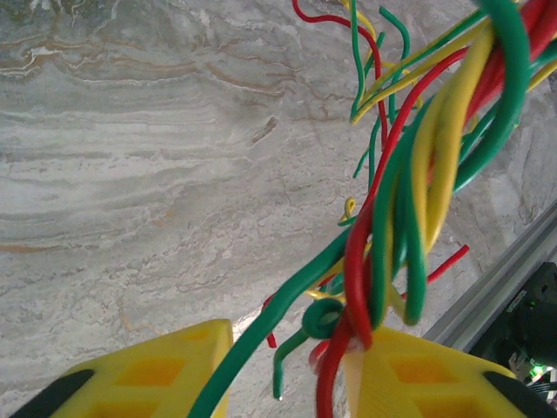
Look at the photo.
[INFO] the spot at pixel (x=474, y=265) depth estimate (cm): 33.0
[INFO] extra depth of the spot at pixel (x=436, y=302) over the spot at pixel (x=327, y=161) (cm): 5.6
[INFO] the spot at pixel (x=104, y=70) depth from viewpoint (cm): 16.4
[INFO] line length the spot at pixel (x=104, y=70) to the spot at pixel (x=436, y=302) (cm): 29.3
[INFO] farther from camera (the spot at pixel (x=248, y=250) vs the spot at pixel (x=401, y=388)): spot at pixel (x=248, y=250)
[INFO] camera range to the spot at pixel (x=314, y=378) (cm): 21.8
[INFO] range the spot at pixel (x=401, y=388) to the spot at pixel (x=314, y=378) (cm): 17.8
